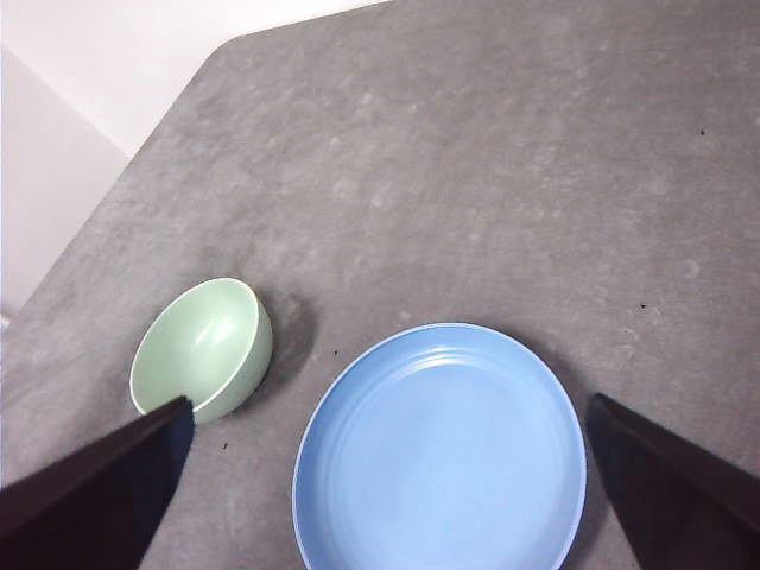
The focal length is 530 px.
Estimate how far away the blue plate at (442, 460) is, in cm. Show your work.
True span ≈ 19.2 cm
Edge pixels: (301, 446), (583, 446)
Span in pixels = 583 - 301 = 282 px
Distance from the camera = focal length × true span / span in pixels = 530 × 19.2 / 282 = 36.1 cm
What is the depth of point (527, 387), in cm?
35.4
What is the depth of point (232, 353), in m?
0.510
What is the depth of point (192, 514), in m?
0.429
